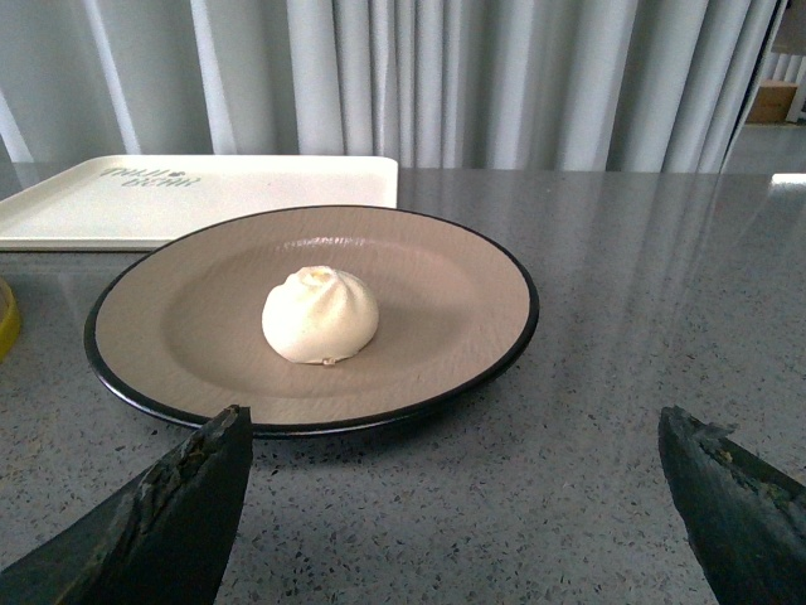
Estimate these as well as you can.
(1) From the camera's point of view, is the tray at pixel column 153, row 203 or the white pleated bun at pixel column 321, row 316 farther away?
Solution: the tray
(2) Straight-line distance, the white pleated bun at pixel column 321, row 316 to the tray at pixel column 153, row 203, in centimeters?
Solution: approximately 38.3 centimeters
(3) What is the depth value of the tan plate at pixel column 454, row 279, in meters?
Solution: approximately 0.301 meters
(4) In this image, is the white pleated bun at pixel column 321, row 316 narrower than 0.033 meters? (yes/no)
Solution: no
